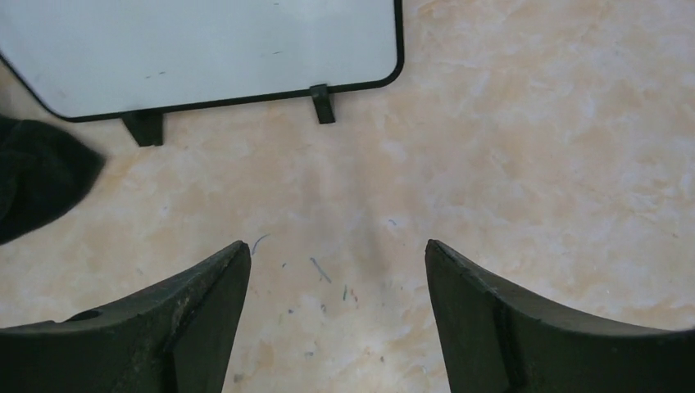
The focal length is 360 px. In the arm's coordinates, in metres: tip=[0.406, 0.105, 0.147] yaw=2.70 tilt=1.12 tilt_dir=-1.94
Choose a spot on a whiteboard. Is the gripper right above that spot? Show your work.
Whiteboard: pixel (109, 57)
Spot straight below the gripper: (365, 265)
Offset right in the image ≈ -0.180 m
Offset up in the image ≈ 0.146 m
Image right, in the arm's axes = (cos(yaw), sin(yaw)) = (cos(2.70), sin(2.70)) = (-0.904, 0.427)
Image up, in the arm's axes = (-sin(yaw), cos(yaw)) = (-0.427, -0.904)
Move = offset right × image right + offset up × image up = -0.180 × (-0.904, 0.427) + 0.146 × (-0.427, -0.904) = (0.100, -0.209) m
Target = tip + move = (0.406, 0.105) + (0.100, -0.209) = (0.506, -0.104) m
Length of the move = √(0.100² + (-0.209)²) = 0.232 m
Lined up (within 0.02 m)? 0.232 ≥ 0.02, so no
